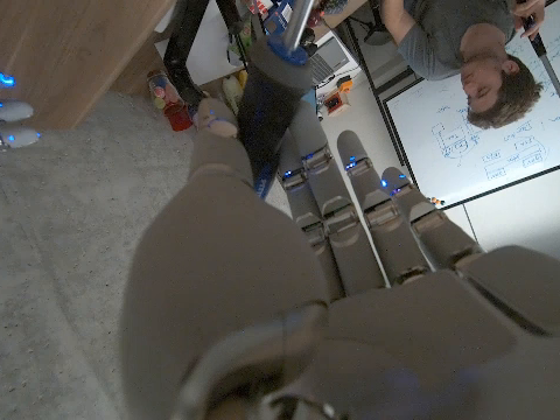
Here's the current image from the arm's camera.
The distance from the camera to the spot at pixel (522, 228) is 1.60 m.
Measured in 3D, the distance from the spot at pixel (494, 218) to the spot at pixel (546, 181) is 0.34 m.
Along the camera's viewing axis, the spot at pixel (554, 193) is 1.48 m out.
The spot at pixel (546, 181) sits 1.48 m from the camera.
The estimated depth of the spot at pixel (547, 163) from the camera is 1.45 m.
